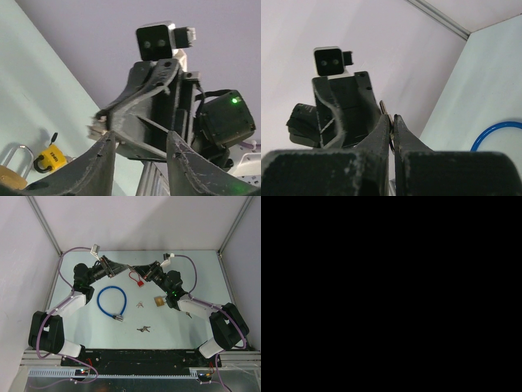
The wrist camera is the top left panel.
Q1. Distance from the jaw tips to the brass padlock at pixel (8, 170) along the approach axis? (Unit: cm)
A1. Approximately 10.3cm.

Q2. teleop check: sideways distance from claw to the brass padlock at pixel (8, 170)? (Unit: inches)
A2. Looks like 8.7in to the left.

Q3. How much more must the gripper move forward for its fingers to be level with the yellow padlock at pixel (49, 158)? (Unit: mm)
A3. Around 157mm forward.

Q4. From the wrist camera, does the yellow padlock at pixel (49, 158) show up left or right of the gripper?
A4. Left for the yellow padlock at pixel (49, 158).

